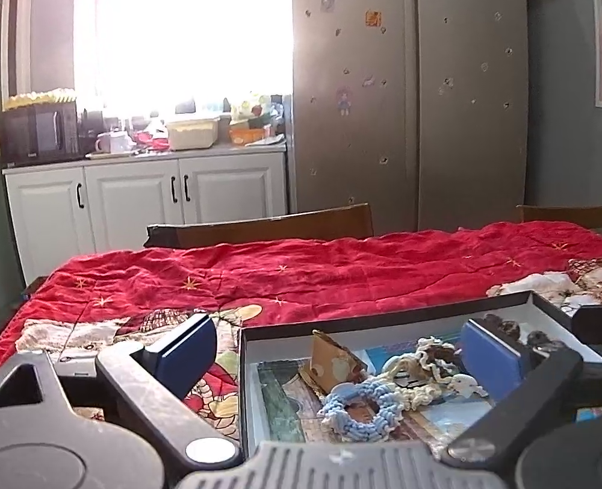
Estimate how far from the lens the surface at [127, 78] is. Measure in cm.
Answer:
216.9cm.
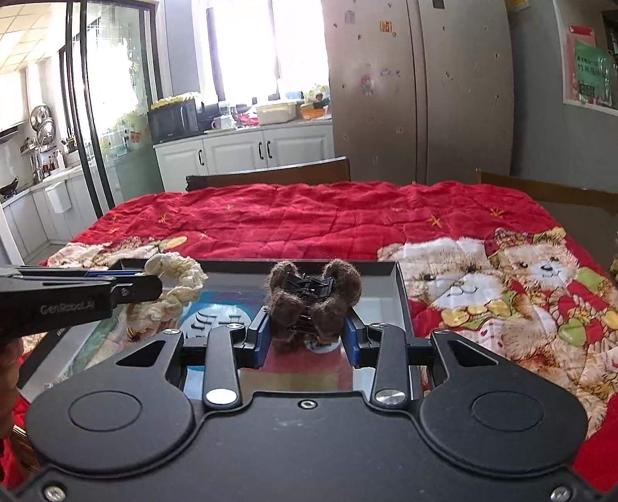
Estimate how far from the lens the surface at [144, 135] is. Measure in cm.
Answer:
191.9cm.
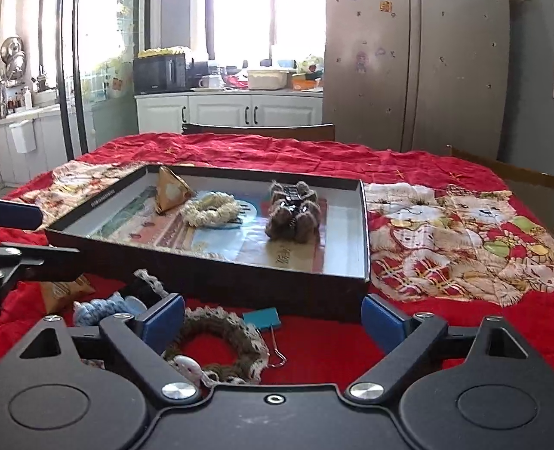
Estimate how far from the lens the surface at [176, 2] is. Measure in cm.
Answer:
201.3cm.
